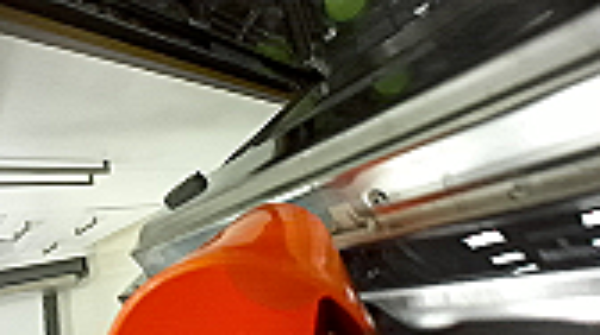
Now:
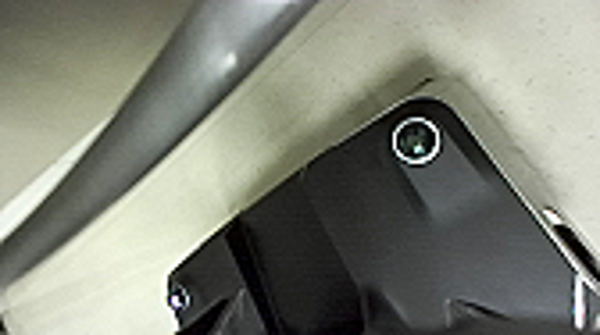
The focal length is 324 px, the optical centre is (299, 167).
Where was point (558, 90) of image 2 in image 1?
out of view
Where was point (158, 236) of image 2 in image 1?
hidden
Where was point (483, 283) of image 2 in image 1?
out of view
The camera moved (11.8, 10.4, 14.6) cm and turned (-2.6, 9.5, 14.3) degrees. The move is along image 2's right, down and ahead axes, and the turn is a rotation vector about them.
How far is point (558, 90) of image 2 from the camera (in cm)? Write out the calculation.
Match in image 1: out of view, so can't triangulate
Depth ≈ 52.5 cm
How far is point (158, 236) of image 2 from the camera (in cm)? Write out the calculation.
Match in image 1: hidden, so can't triangulate
Depth ≈ 110.1 cm
